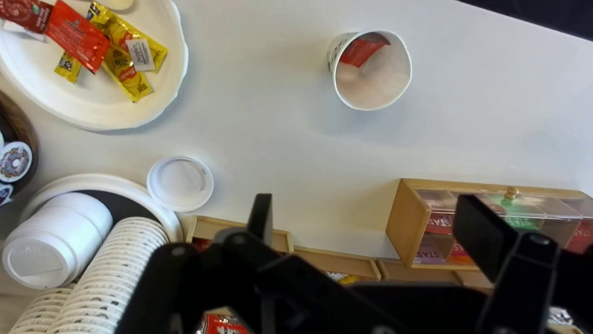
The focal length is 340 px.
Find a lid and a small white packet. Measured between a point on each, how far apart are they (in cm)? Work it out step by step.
Lid: at (180, 183), depth: about 50.7 cm
Small white packet: at (140, 54), depth: about 42.5 cm
Difference in the image plane: about 16.5 cm
Depth difference = 50.7 - 42.5 = 8.2 cm
Distance = sqrt(difference in the image plane^2 + depth difference^2) = sqrt(16.5^2 + 8.2^2) = 18.4 cm
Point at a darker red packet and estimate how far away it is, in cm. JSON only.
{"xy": [25, 15], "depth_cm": 38.5}
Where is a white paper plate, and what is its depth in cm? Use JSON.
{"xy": [92, 111], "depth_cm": 44.7}
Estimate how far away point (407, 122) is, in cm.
51.8
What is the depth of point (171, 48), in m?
0.425
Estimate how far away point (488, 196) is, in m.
0.548
